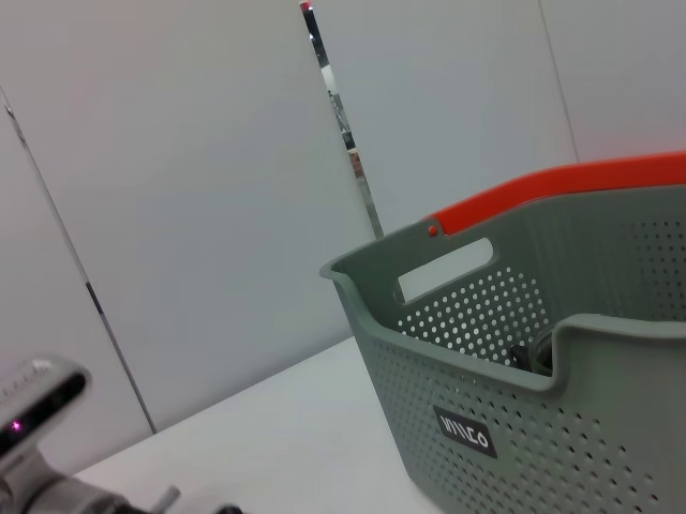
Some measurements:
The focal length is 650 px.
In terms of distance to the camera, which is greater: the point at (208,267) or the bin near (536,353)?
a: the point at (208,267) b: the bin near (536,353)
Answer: a
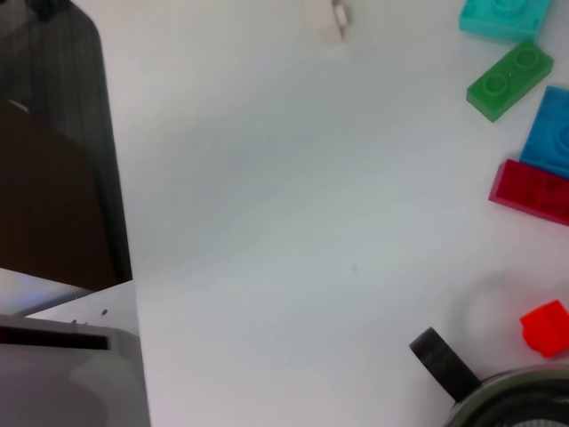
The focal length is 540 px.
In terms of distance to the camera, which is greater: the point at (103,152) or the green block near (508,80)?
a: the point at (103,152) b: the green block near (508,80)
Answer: a
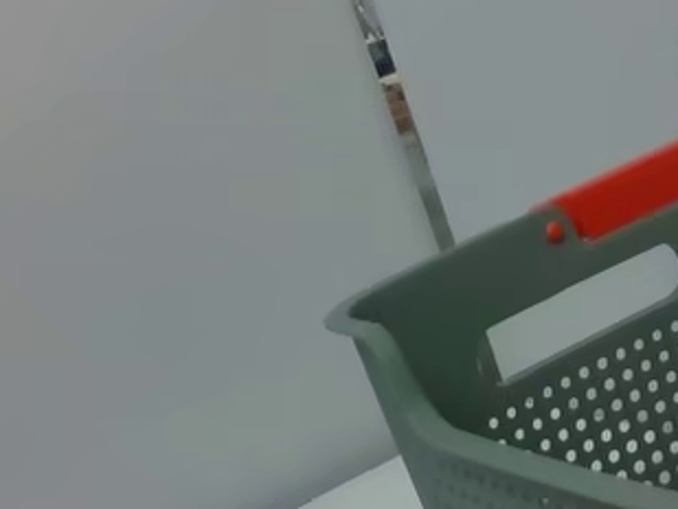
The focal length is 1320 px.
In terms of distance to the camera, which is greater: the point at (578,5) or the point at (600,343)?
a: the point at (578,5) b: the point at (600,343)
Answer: a
